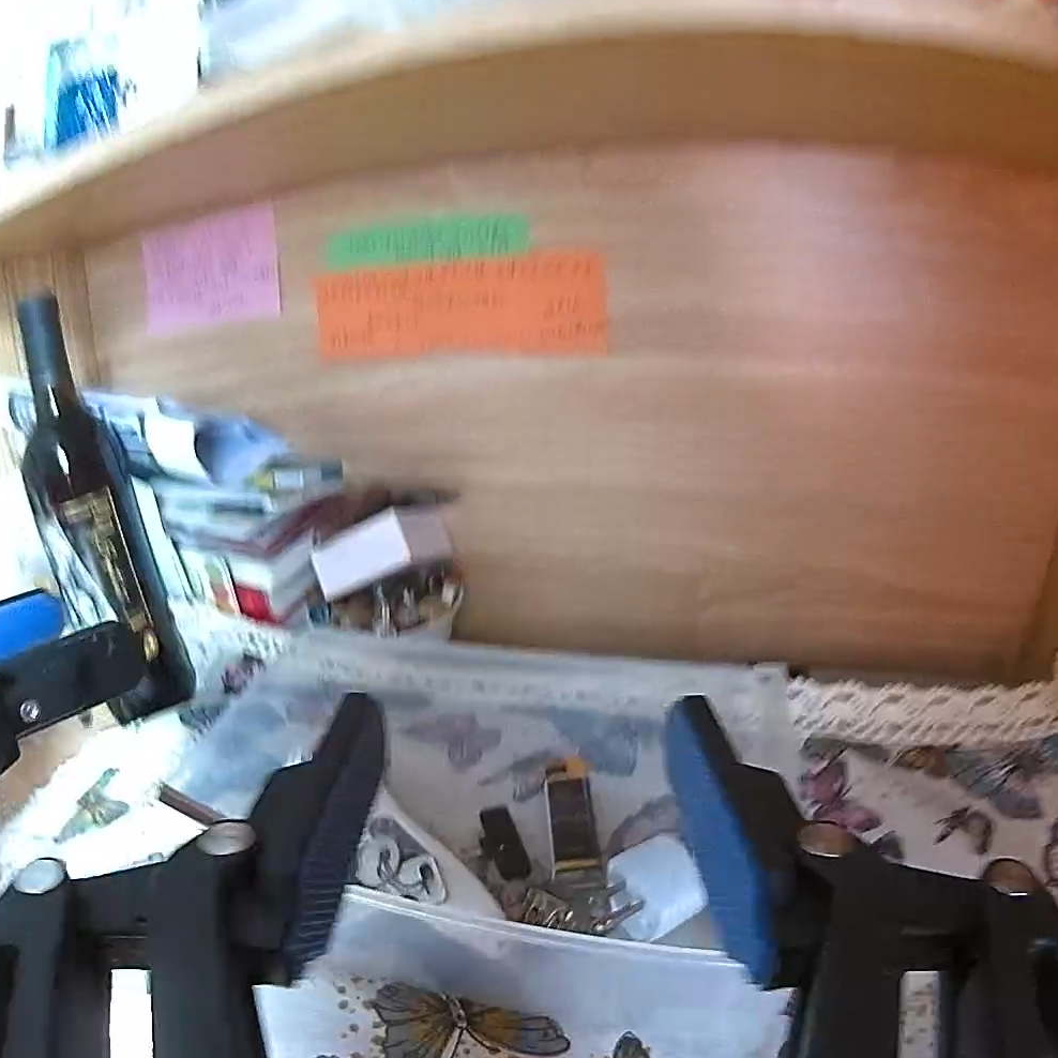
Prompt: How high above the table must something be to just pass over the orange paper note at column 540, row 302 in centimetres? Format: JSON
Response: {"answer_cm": 24.7}

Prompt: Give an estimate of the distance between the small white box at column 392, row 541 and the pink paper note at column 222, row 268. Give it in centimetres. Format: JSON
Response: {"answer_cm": 25.8}

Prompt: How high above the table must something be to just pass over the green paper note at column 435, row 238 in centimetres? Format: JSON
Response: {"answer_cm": 27.9}

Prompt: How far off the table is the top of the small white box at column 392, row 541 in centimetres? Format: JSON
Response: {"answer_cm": 10.1}

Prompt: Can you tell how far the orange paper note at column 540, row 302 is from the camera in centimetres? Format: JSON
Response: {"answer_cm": 38.8}

